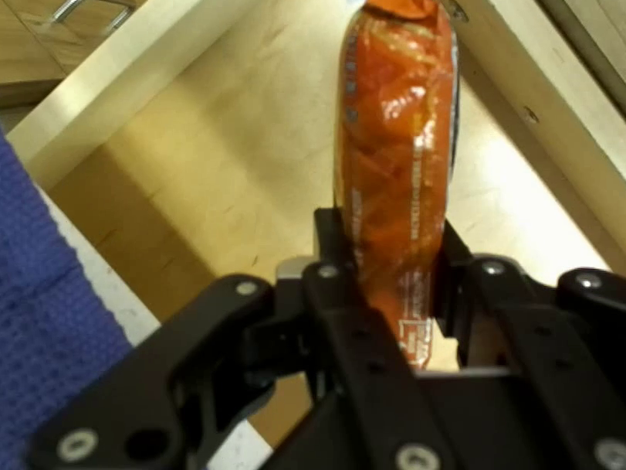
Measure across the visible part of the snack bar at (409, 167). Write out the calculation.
Actual size ≈ 2.8 cm
Edge pixels: (335, 162), (451, 170)
Size in the image = √((451 − 335)² + (170 − 162)²) = 116 px
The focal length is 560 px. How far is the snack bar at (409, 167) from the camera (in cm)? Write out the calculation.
Distance from the camera = focal length × actual size ÷ size in the image = 560 × 2.8 ÷ 116 = 13.5 cm
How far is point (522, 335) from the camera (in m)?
0.095
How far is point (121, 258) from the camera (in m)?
0.324
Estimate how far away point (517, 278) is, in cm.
12.2
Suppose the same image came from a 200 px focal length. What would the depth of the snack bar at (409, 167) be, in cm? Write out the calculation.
Distance from the camera = focal length × actual size ÷ size in the image = 200 × 2.8 ÷ 116 = 4.8 cm
